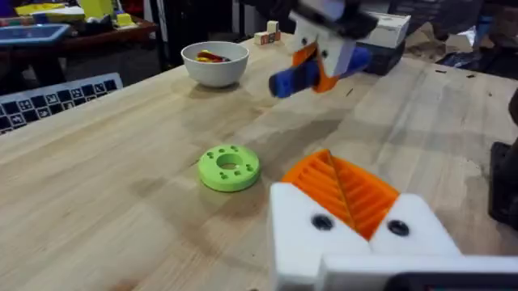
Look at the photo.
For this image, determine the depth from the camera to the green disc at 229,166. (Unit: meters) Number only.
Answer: 0.444
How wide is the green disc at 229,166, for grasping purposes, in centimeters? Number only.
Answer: 8.6
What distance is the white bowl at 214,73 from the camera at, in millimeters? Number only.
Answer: 620
